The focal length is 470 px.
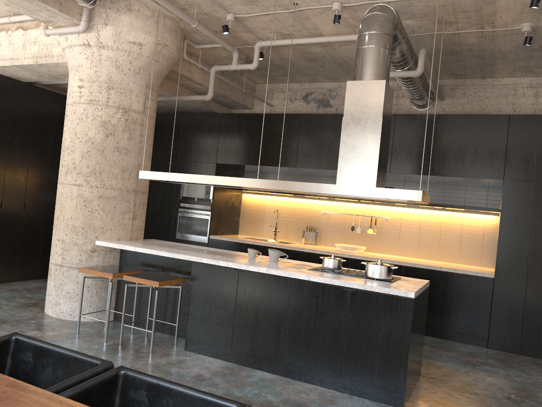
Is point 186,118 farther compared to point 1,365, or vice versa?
point 186,118

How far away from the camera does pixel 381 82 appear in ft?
14.1

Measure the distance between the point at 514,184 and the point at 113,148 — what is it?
196 inches

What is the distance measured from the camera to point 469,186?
7.15 metres

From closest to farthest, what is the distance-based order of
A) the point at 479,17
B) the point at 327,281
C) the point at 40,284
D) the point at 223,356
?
the point at 327,281, the point at 223,356, the point at 479,17, the point at 40,284

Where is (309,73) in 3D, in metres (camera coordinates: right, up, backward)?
(0.65, 2.15, -7.82)

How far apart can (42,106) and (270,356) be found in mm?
5508

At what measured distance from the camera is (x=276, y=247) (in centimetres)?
739

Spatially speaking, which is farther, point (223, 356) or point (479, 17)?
point (479, 17)

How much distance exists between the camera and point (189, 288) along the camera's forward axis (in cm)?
473

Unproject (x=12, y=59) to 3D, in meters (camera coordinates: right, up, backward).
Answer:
(-3.35, 1.86, -6.08)

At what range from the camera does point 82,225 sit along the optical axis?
5410 mm

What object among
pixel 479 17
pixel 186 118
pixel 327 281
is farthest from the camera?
pixel 186 118

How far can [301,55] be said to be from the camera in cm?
692

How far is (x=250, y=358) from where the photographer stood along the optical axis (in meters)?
4.42

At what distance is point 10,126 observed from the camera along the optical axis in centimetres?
689

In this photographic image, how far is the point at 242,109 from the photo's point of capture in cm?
891

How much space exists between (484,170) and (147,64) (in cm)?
448

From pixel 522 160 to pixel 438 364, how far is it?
2799 millimetres

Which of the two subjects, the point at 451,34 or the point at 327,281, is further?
the point at 451,34

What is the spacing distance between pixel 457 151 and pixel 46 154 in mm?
6192

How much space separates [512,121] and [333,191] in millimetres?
3164

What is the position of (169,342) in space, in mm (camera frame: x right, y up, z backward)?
(-1072, -1462, -4940)
